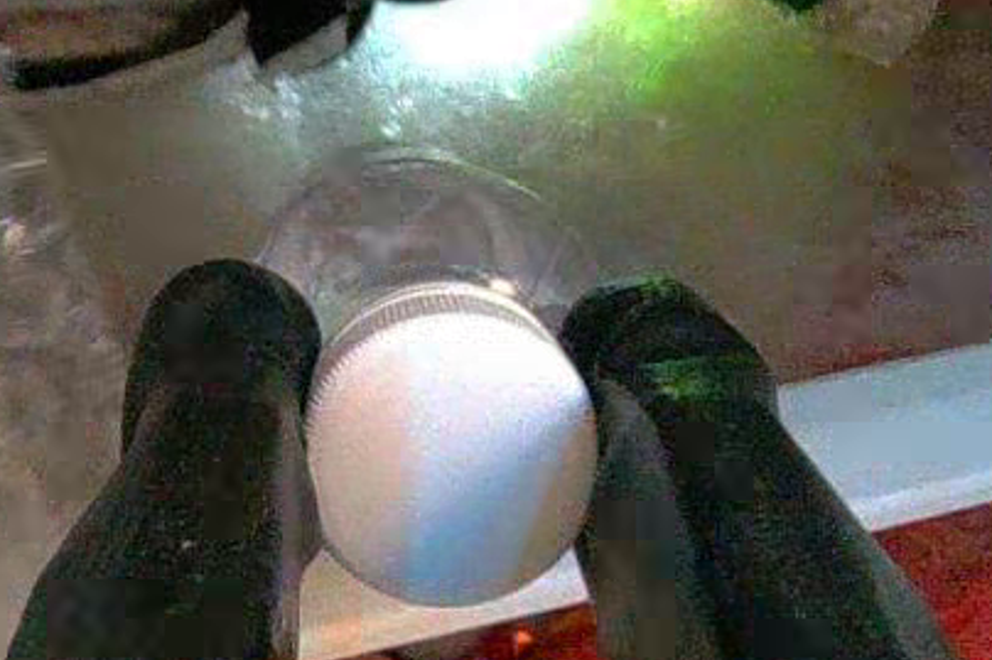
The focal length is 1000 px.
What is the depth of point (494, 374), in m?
0.088
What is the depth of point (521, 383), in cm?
8.8
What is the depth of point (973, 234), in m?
0.264
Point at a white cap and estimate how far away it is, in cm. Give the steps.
Pixel: (450, 425)
Edges: (421, 288), (483, 599)
Span in pixels = sqrt((483 - 421)^2 + (599 - 288)^2) = 317 px
True span ≈ 2.9 cm
Distance from the camera = focal length * true span / span in pixels = 1000 * 2.9 / 317 = 9.1 cm
